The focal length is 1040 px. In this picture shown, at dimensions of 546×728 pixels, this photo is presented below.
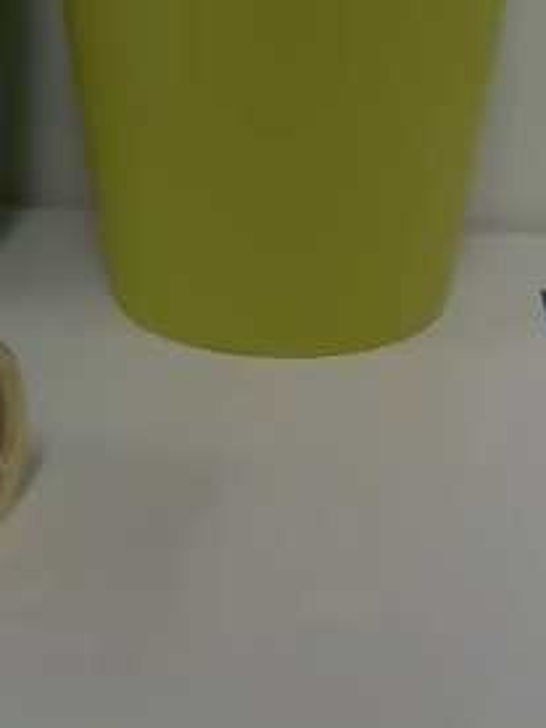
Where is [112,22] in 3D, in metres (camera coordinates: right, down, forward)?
(-0.057, -0.122, 0.384)

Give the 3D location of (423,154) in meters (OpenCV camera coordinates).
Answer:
(0.059, -0.081, 0.404)

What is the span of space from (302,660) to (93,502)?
9.8cm

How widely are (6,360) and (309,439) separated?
111 millimetres

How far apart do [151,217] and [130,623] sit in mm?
186

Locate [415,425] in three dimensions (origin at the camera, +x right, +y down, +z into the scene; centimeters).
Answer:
(5.3, 2.3, 38.2)

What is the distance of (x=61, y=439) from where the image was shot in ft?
1.220

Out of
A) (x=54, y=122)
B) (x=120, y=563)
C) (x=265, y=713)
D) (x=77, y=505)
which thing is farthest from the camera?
(x=54, y=122)

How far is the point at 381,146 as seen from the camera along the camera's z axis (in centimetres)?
39.2

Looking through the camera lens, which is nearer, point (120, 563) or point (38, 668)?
point (38, 668)

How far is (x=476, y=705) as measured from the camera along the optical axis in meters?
0.255

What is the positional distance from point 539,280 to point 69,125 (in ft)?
0.865

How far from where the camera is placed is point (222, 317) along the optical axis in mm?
426

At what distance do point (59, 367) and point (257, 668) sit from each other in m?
0.189

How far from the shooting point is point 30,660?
27.1 centimetres

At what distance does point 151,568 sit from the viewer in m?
0.306

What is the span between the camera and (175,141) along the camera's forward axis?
1.291ft

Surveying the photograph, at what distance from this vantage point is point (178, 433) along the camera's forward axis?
0.375 meters

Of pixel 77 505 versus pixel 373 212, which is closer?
pixel 77 505

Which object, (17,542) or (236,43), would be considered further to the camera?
(236,43)

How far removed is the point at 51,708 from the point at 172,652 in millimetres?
34

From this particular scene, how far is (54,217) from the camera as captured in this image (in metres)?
0.577

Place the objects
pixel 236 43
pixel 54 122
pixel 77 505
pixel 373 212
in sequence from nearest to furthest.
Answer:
pixel 77 505 < pixel 236 43 < pixel 373 212 < pixel 54 122
